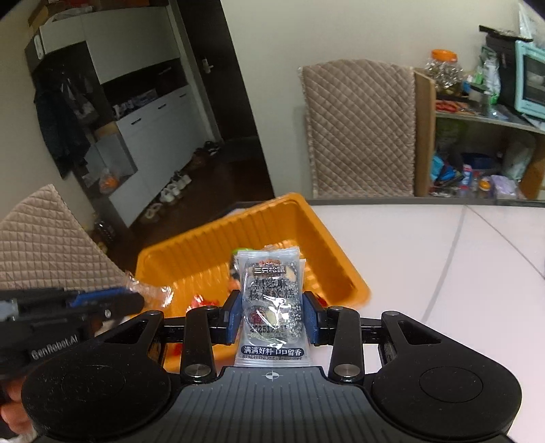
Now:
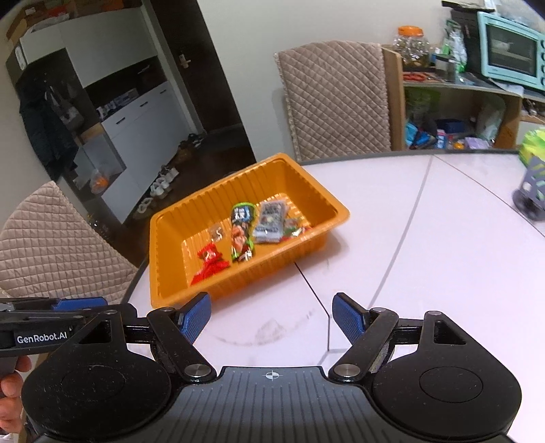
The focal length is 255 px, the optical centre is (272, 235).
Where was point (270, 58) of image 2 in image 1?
[293, 72]
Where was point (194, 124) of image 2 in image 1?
[211, 131]
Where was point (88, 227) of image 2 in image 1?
[85, 236]
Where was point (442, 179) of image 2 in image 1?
[476, 238]
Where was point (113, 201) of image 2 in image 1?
[120, 203]
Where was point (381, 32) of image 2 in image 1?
[414, 54]
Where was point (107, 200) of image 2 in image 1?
[115, 201]
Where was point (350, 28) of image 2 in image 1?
[380, 47]
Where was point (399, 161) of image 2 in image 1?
[429, 210]
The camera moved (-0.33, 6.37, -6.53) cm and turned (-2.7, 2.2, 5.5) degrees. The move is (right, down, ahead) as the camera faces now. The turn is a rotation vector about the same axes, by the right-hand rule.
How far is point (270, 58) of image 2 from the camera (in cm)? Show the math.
In image 1: (293, 72)
Lens distortion: too large to triangulate
Depth ≈ 101.8 cm
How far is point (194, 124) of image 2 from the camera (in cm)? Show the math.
In image 1: (211, 131)
Lens distortion: too large to triangulate
Depth ≈ 286.4 cm
